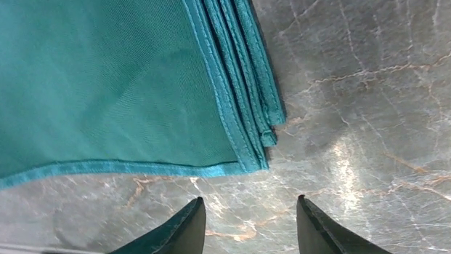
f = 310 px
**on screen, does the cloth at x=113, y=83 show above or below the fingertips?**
above

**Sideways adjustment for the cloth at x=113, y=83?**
6.6cm to the left

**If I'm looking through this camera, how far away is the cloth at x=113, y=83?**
~14.9cm

